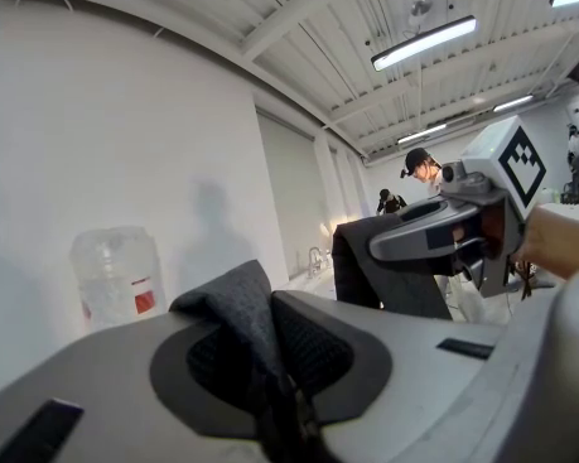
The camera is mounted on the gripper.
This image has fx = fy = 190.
Operator: Please tell me whether the spot at (189, 172) or the spot at (395, 269) is farther from the camera. Answer in a sentence.
Robot: Between the spot at (189, 172) and the spot at (395, 269), the object deeper in the scene is the spot at (189, 172).
Operator: Depth estimate for the spot at (420, 247), please. (Unit: centimeters) Round it. Answer in a sentence.
Robot: The distance between the lens and the spot at (420, 247) is 16 centimetres.
Operator: distance from camera to the spot at (288, 144)? (Unit: centimeters) Round it. Answer in a sentence.
Robot: From where the picture was taken, the spot at (288, 144) is about 218 centimetres away.
Operator: How far away from the viewer does the spot at (111, 130) sit? (Unit: centimeters) Round it. Answer in a sentence.
Robot: The camera depth at the spot at (111, 130) is 56 centimetres.
Operator: How far does the camera sit from the spot at (177, 112)? (Unit: centimeters) Round it. Answer in a sentence.
Robot: The camera sees the spot at (177, 112) at a depth of 85 centimetres.
Operator: Give me the depth of the spot at (194, 203). (Unit: centimeters) Round it. Answer in a sentence.
Robot: The estimated depth of the spot at (194, 203) from the camera is 92 centimetres.
